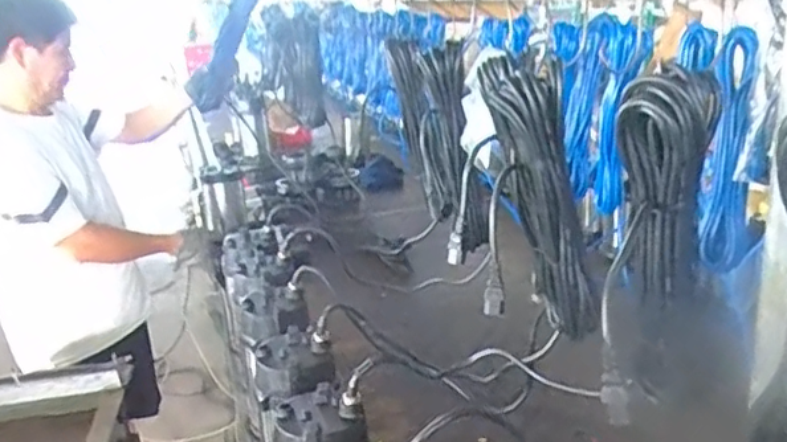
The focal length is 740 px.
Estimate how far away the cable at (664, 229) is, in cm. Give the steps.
Edge pixels: (677, 63), (631, 382)
Real size ≈ 29.8 cm
Apparent size = √((677 − 631)² + (382 − 63)²) = 322 px
Depth = focal length × real size ÷ apparent size = 740 × 29.8 ÷ 322 = 68.5 cm
